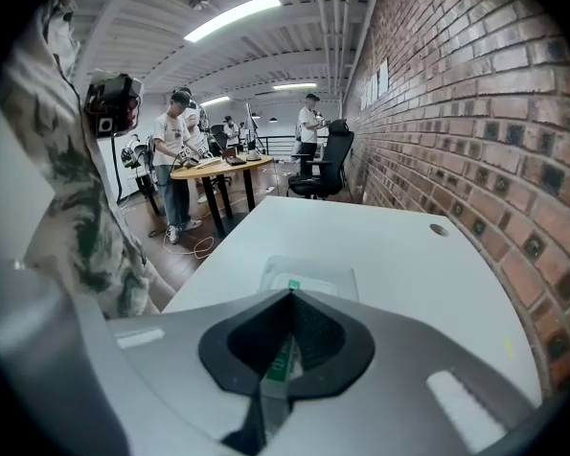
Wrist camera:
Depth estimate for the spot at pixel (377, 178), please. Report lengths in millimeters.
942 millimeters

what's the gap in depth from the spot at pixel (402, 155) to the point near (219, 168)
Report lengths in millimeters.
397 millimeters

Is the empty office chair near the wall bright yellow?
No, the office chair is black.

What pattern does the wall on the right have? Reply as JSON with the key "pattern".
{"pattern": "brick"}

The point near (308, 275) is how far from the point near (219, 168) (millimeters)?
1063 millimeters

Camera distance of the point near (308, 275) (millimeters)?
165 millimeters

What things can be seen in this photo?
There is a white table with a clear plastic item on it, a gripper, a black office chair, a wooden-topped table with things on it, several people, a brick wall and ceiling lights.

